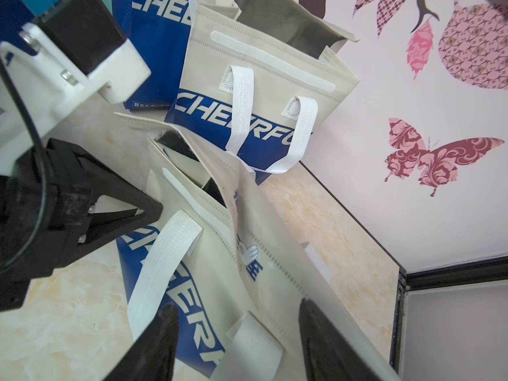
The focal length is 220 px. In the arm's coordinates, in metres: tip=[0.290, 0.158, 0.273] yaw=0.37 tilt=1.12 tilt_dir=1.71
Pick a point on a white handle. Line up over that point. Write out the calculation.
White handle: at (253, 344)
Going straight down, the gripper lands at: (152, 340)
Offset right in the image ≈ 0.022 m
Offset up in the image ≈ -0.009 m
Image right, in the arm's axes = (cos(yaw), sin(yaw)) = (cos(0.37), sin(0.37)) = (0.932, 0.362)
Image up, in the arm's axes = (-sin(yaw), cos(yaw)) = (-0.362, 0.932)
Move = offset right × image right + offset up × image up = 0.022 × (0.932, 0.362) + (-0.009) × (-0.362, 0.932) = (0.024, 0.000) m
New position = tip + move = (0.290, 0.158) + (0.024, 0.000) = (0.314, 0.158) m
Length of the move = √(0.024² + 0.000²) = 0.024 m
Lined up already (within 0.02 m)? 0.024 ≥ 0.02, so no
